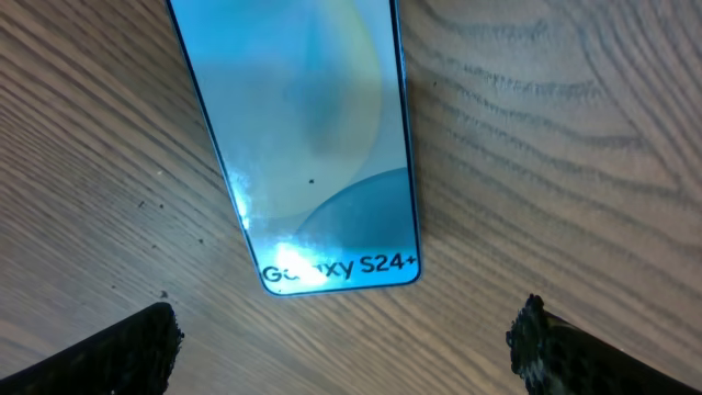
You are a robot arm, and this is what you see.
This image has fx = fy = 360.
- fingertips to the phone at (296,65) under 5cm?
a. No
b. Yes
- a. No
